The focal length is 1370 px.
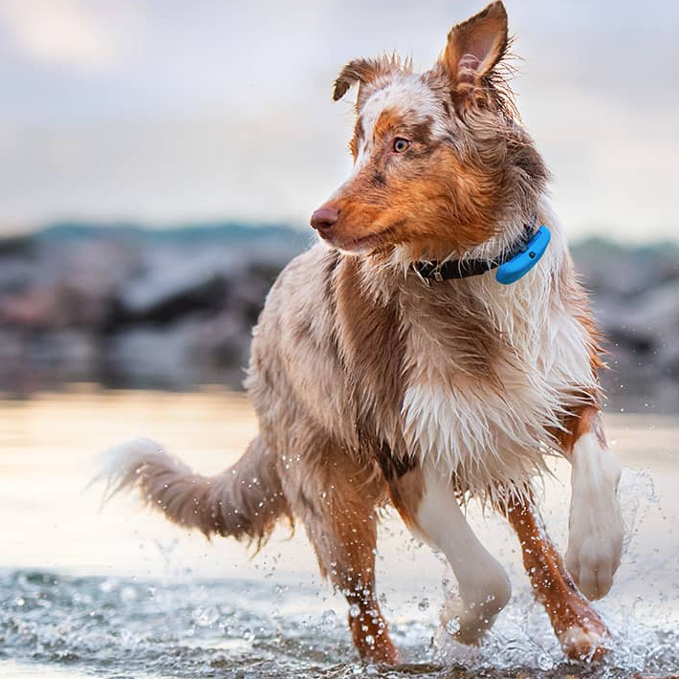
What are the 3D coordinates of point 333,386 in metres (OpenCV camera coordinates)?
(-0.03, 0.20, 5.82)

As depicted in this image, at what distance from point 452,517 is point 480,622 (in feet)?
1.61

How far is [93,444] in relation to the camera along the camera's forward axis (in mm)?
12267

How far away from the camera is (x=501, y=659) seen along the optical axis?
5860 millimetres

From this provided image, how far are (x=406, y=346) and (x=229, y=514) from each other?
1.73 meters

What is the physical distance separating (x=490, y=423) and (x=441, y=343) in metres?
0.37

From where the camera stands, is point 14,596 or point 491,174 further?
point 14,596

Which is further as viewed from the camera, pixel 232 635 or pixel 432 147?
pixel 232 635

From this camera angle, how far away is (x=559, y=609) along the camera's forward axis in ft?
19.6

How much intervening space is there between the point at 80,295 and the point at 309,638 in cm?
2738

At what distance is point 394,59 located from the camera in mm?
5592

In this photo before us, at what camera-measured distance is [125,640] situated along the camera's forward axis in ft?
20.3

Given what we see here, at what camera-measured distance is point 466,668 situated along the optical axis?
5.73m

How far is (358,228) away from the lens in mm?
5006

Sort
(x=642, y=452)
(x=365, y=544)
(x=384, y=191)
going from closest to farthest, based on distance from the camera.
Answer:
(x=384, y=191), (x=365, y=544), (x=642, y=452)

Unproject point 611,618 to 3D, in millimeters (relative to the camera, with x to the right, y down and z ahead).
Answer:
(1245, 1276, 6249)

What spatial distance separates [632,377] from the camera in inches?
942

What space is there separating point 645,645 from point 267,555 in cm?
233

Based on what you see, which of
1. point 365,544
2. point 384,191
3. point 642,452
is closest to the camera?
point 384,191

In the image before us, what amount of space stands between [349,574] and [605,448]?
1.44 m

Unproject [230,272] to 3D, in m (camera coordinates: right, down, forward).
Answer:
(-2.46, -1.53, 31.12)

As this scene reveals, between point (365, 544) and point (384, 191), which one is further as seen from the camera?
point (365, 544)

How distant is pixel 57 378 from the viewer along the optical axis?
21.7 metres
